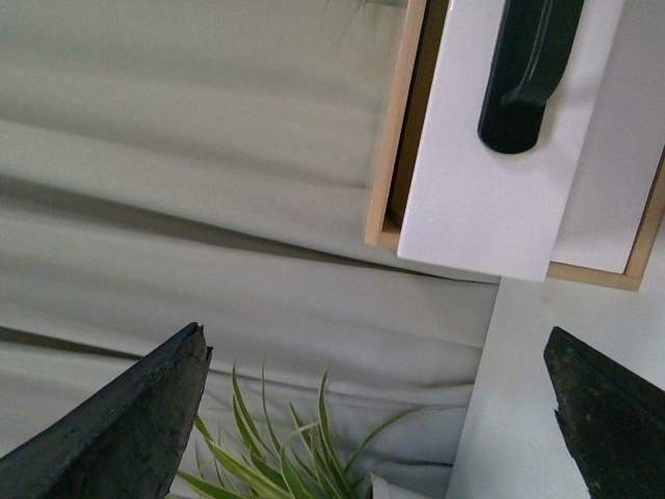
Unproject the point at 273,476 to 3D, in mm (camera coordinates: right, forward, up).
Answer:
(-75, 530, -284)

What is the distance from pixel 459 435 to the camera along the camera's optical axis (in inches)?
24.42

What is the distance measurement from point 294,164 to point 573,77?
15.64 inches

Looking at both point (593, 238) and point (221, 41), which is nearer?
point (593, 238)

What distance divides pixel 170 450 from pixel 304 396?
530 millimetres

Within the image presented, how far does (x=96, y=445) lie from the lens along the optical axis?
62mm

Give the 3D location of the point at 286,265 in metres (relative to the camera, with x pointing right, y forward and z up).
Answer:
(-0.061, 0.551, -0.014)

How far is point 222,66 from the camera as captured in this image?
20.70 inches

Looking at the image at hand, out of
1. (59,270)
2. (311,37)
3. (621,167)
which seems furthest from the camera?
(59,270)

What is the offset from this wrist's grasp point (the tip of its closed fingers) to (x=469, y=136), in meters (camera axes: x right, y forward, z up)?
(0.057, 0.101, 0.077)

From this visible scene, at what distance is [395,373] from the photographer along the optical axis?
1.960 ft

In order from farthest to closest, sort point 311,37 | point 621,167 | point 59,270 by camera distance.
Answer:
point 59,270 → point 311,37 → point 621,167

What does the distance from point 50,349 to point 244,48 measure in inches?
19.14

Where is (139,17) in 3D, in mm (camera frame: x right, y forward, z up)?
(-240, 513, 297)

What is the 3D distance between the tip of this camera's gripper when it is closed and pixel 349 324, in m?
0.487

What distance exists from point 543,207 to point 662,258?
5.86 inches

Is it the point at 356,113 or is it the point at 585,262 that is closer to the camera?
the point at 585,262

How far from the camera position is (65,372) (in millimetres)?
575

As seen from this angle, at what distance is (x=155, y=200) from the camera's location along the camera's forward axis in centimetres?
54.9

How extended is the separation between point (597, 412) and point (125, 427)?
0.288 ft

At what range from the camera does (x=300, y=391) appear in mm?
587

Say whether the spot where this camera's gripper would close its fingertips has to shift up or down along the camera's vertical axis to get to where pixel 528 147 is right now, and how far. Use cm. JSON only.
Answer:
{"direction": "up", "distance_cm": 7.1}

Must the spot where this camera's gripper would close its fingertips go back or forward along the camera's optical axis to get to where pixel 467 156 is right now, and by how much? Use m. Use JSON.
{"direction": "forward", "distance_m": 0.103}

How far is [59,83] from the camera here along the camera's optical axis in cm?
53.9

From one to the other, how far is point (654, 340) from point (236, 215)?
45.5 cm

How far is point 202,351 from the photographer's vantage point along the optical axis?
0.095 m
